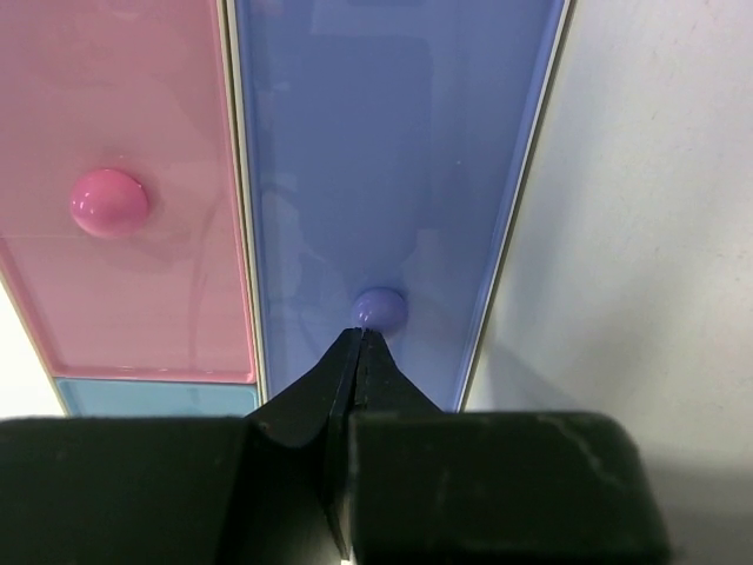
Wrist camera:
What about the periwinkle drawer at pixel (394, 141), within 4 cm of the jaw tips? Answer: No.
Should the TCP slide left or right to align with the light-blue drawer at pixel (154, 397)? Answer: Left.
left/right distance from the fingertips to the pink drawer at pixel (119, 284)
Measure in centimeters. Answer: 8.2 cm to the left.
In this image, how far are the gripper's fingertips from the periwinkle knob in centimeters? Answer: 1.4 cm.
